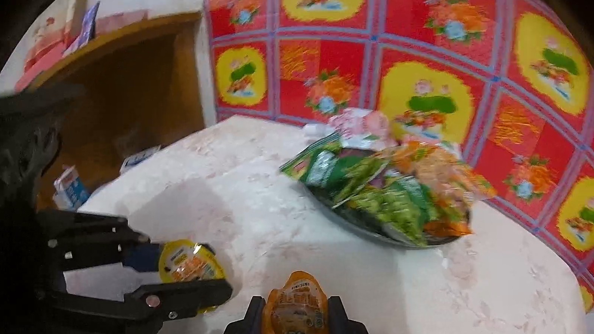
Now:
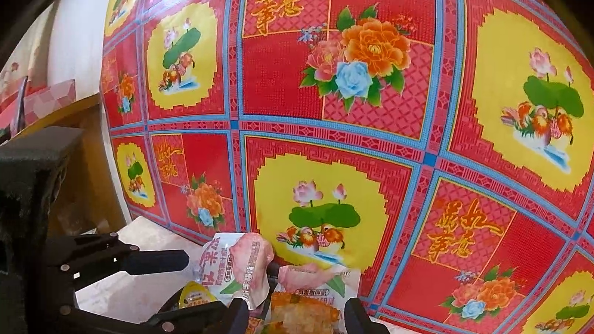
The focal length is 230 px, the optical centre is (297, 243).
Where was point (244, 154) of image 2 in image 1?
[379, 58]
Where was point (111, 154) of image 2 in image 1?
[206, 63]
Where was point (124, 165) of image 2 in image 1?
[227, 68]
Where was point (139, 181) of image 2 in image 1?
[246, 81]
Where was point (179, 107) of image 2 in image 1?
[320, 21]
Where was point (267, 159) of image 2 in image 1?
[397, 63]
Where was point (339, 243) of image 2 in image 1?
[441, 124]
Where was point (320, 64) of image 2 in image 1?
[437, 17]
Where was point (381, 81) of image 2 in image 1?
[470, 34]
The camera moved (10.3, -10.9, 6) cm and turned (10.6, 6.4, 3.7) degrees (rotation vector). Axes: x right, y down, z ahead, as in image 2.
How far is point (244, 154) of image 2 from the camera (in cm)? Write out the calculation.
In image 1: (379, 58)
Lens distortion: too large to triangulate
Estimated depth ≈ 17.7 cm
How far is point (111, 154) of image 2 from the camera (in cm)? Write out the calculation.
In image 1: (206, 63)
Lens distortion: too large to triangulate
Estimated depth ≈ 28.5 cm
